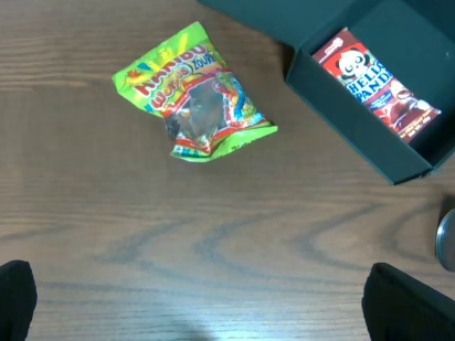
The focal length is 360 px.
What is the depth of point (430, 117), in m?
0.382
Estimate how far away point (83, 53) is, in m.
0.483
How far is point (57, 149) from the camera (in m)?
0.453
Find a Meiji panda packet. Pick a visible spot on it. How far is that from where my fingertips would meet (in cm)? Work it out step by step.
Where the fingertips would meet: at (192, 280), depth ≈ 9.5 cm
Meiji panda packet: at (405, 113), depth ≈ 38.4 cm
Ahead = object depth - fingertip depth = 38.4 - 9.5 = 28.9 cm
Right of the fingertips ≈ 22.7 cm
Down from the fingertips ≈ -7.7 cm
Straight-line distance = √(ahead² + right² + down²) = √(28.9² + 22.7² + (-7.7)²) = 37.5 cm
